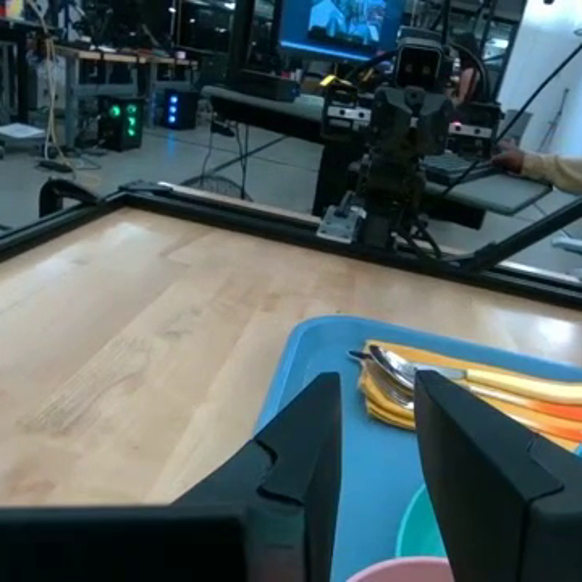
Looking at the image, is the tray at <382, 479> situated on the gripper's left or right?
right

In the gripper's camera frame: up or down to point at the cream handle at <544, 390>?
down

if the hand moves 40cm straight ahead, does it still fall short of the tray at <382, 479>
no

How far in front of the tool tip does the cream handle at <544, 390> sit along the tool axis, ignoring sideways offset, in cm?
31.0cm

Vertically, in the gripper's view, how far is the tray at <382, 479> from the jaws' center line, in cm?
down: 17.4cm

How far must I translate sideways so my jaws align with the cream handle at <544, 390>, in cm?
right: 18.3cm

